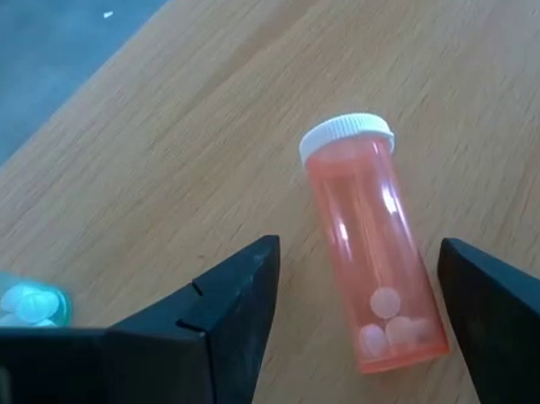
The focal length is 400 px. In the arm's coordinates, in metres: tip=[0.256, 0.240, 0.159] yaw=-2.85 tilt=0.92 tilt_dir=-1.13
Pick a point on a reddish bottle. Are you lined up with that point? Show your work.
Reddish bottle: at (374, 261)
Where the gripper would land if lowered vertically: (361, 256)
Gap right in the image ≈ 0.003 m
Gap up in the image ≈ -0.001 m
Image right, in the arm's axes = (cos(yaw), sin(yaw)) = (cos(-2.85), sin(-2.85)) = (-0.958, -0.287)
Image up, in the arm's axes = (-sin(yaw), cos(yaw)) = (0.287, -0.958)
Move = gap right * image right + gap up * image up = 0.003 * (-0.958, -0.287) + (-0.001) * (0.287, -0.958) = (-0.003, 0.000) m
Goal = tip + move = (0.256, 0.240) + (-0.003, 0.000) = (0.253, 0.240) m
Distance to move = sqrt((-0.003)^2 + 0.000^2) = 0.003 m
Lined up (within 0.02 m)? 0.003 < 0.02, so yes
